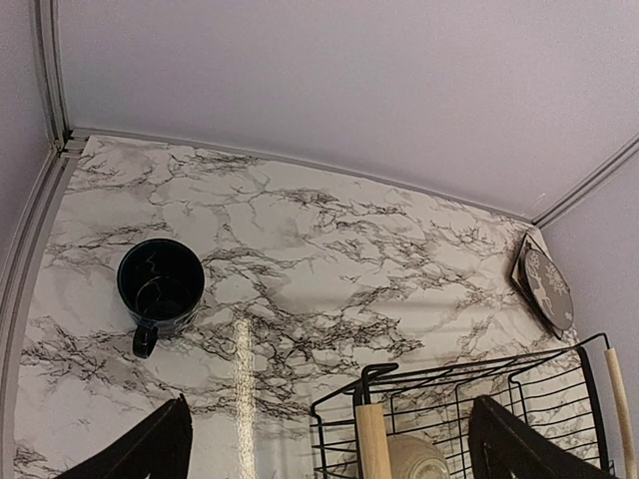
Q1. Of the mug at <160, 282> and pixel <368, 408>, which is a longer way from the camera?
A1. Checking the mug at <160, 282> against pixel <368, 408>, the farther from the camera turns out to be the mug at <160, 282>.

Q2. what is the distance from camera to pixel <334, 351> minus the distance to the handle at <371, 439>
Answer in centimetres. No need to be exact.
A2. In this image, pixel <334, 351> is behind the handle at <371, 439> by roughly 23 cm.

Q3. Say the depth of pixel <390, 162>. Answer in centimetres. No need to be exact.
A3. The camera depth at pixel <390, 162> is 63 cm.

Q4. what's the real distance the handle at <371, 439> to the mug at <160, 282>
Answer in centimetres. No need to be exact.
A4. The vector from the handle at <371, 439> to the mug at <160, 282> has a length of 28 cm.

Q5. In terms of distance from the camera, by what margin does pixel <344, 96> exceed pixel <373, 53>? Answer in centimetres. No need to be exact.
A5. Seen from the camera, pixel <344, 96> lies further off than pixel <373, 53> by about 6 cm.

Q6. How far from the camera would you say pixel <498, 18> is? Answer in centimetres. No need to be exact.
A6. From the lens, pixel <498, 18> is about 38 cm away.

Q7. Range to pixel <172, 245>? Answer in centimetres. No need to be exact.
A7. The distance from the camera to pixel <172, 245> is 32 cm.

